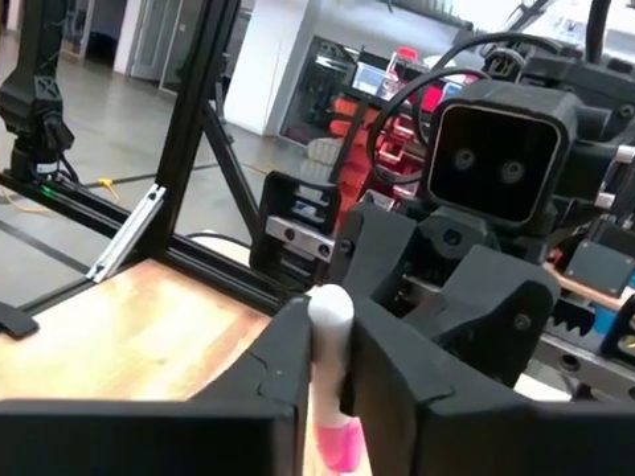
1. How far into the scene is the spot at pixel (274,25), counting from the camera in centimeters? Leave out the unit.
494.0
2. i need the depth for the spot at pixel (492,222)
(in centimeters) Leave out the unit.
18.3
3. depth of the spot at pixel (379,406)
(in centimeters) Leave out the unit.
8.0
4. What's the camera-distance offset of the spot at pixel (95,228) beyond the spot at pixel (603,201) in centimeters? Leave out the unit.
40.5
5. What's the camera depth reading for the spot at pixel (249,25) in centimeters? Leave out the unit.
500.0
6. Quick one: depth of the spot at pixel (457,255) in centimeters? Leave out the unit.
17.2
